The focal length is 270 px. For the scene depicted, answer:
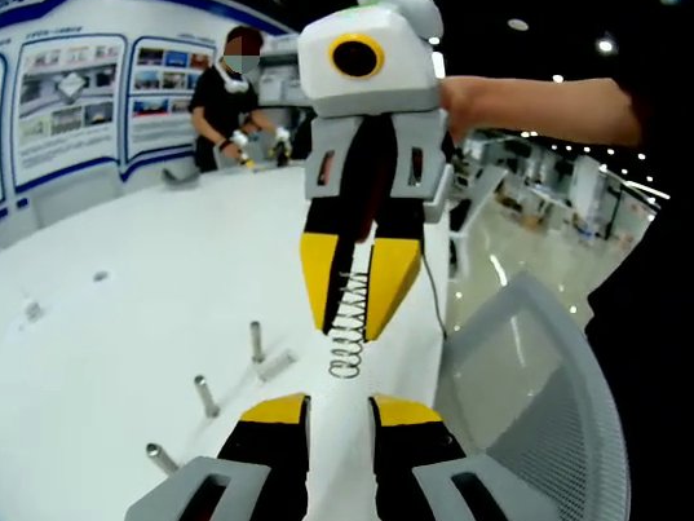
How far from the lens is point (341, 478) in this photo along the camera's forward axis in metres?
0.192

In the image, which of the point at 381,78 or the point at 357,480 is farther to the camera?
the point at 357,480

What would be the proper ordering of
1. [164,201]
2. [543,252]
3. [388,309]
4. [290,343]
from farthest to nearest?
[543,252] > [164,201] > [290,343] > [388,309]

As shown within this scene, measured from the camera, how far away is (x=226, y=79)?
113.0 centimetres

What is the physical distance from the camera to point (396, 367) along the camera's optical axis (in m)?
0.330

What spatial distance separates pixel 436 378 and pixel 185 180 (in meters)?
1.087

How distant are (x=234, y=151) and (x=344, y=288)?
137.3 centimetres

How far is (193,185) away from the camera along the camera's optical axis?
3.218 ft

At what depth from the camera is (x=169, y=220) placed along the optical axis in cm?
64.3

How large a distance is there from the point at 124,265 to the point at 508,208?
5666mm

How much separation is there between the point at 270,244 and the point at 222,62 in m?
1.276

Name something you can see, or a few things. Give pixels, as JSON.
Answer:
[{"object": "spring", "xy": [349, 326]}]

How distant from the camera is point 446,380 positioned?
34.5cm

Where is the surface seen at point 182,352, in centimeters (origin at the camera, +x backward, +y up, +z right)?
(-28.7, -11.5, -20.6)

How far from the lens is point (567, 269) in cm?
289.1

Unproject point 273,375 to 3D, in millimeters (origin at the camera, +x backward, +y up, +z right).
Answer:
(-290, -133, -85)

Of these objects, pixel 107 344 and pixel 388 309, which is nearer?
pixel 388 309

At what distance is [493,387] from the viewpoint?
0.274 metres
